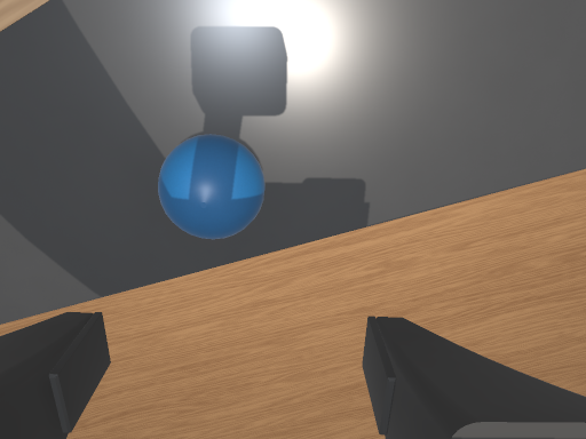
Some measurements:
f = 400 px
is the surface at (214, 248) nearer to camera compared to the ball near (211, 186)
no
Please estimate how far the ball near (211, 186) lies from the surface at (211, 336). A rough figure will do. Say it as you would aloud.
one hundred ten centimetres
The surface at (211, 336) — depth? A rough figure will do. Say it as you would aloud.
one hundred twenty-one centimetres
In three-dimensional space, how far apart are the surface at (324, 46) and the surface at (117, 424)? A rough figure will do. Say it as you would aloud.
one hundred forty-eight centimetres
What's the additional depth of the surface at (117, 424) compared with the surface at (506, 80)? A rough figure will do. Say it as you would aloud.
one hundred ten centimetres
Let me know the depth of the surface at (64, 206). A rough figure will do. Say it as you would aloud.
twenty-five centimetres
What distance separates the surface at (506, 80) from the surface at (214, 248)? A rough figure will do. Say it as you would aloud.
twenty centimetres
